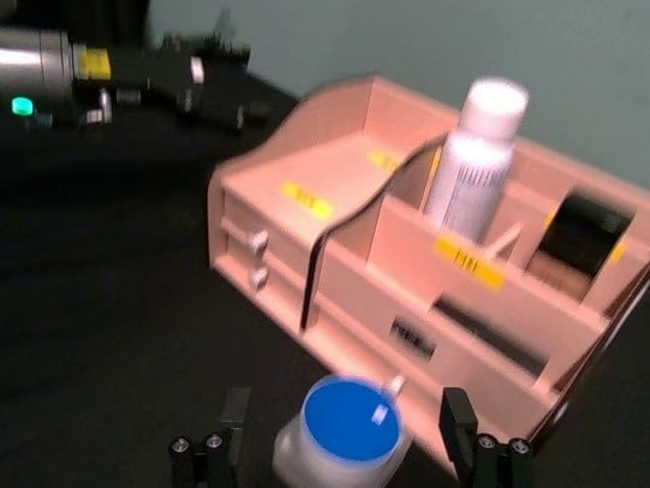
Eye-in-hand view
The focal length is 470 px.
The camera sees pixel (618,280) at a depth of 30 cm.
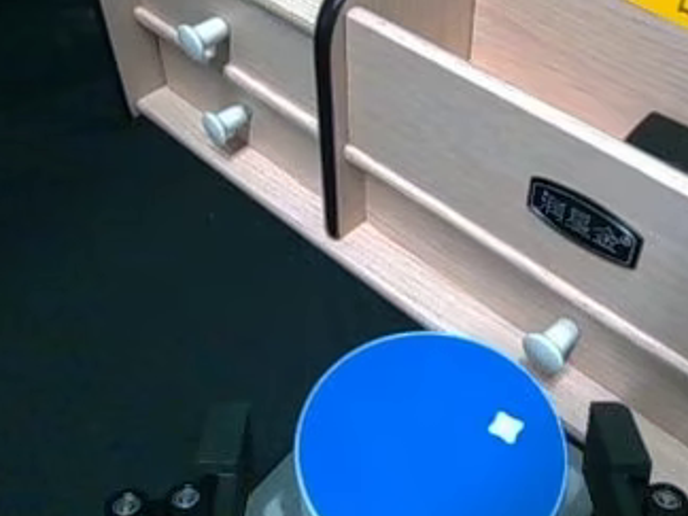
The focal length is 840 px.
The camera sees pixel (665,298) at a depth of 18 cm.
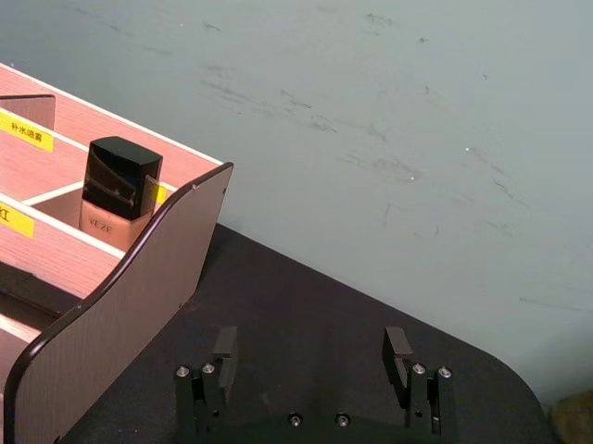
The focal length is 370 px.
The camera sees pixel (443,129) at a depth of 38 cm.
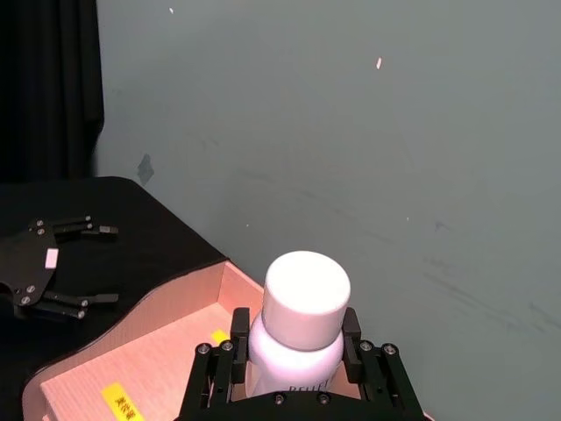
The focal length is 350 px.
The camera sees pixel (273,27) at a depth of 47 cm.
